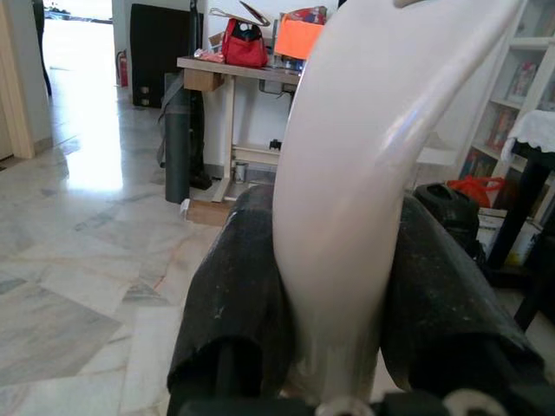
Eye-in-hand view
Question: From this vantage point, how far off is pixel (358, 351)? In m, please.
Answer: Somewhere near 0.065 m.

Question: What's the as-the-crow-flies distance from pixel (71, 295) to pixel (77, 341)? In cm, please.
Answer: Looks like 20.3 cm.

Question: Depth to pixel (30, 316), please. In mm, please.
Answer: Looks like 1038 mm.

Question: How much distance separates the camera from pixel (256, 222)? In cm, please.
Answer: That's 6.6 cm.

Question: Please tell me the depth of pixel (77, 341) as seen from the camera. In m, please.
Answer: About 0.988 m.

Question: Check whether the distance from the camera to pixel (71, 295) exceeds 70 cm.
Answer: yes

